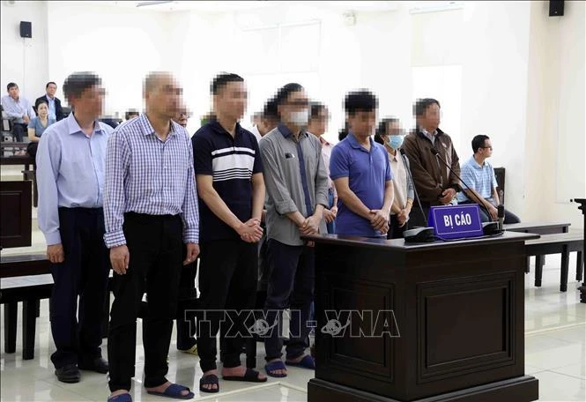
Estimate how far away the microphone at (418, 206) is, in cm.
343.4
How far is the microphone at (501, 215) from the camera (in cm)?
426.8
